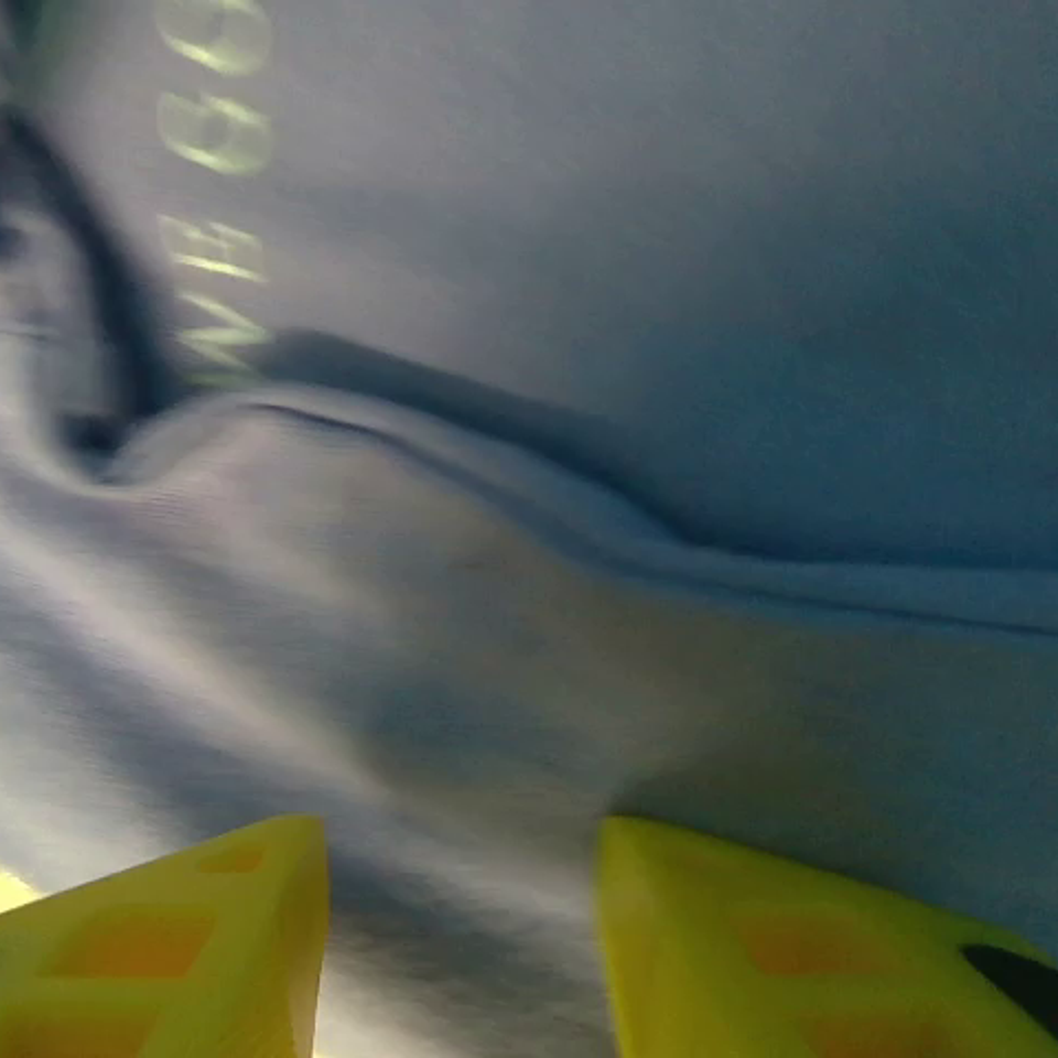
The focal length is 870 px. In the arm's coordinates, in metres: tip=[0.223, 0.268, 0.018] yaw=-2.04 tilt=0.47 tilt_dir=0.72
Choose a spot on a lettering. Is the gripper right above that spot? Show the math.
Lettering: pixel (214, 153)
Spot straight below the gripper: (479, 836)
Offset right in the image ≈ -0.029 m
Offset up in the image ≈ 0.074 m
Image right, in the arm's axes = (cos(yaw), sin(yaw)) = (cos(-2.04), sin(-2.04)) = (-0.452, -0.892)
Image up, in the arm's axes = (-sin(yaw), cos(yaw)) = (0.892, -0.452)
Move = offset right × image right + offset up × image up = -0.029 × (-0.452, -0.892) + 0.074 × (0.892, -0.452) = (0.079, -0.008) m
Goal = tip + move = (0.223, 0.268) + (0.079, -0.008) = (0.302, 0.260) m
Distance to move = √(0.079² + (-0.008)²) = 0.079 m
Lined up (within 0.02 m)? 0.079 ≥ 0.02, so no
